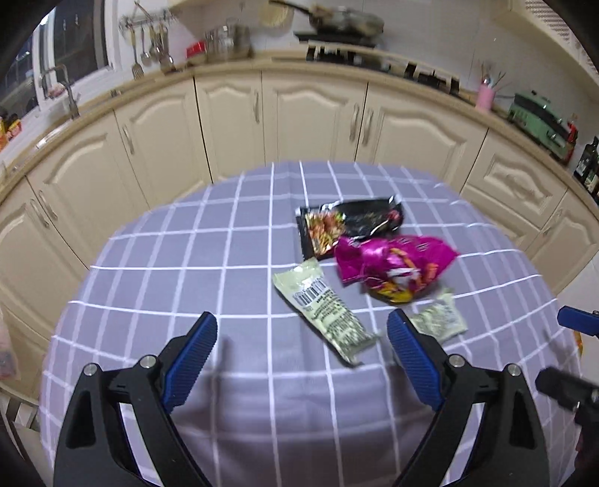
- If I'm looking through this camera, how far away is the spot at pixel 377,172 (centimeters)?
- Around 25.2 centimeters
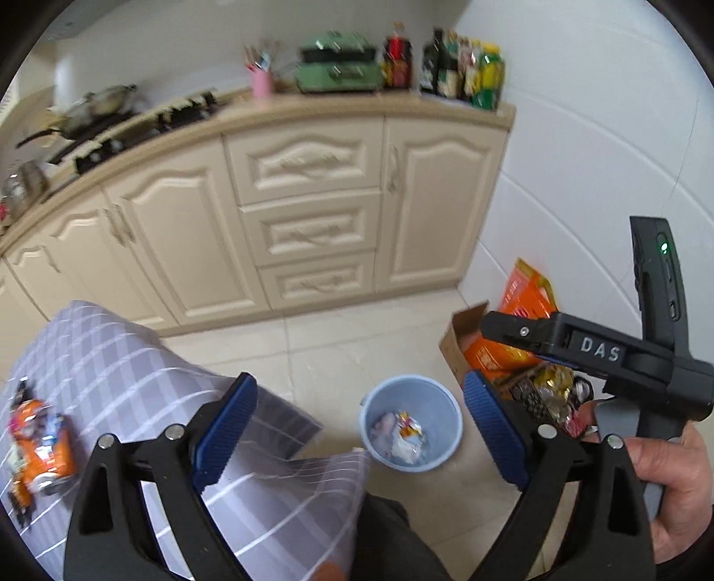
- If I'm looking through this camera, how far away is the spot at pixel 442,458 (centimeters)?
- Around 51.2 centimeters
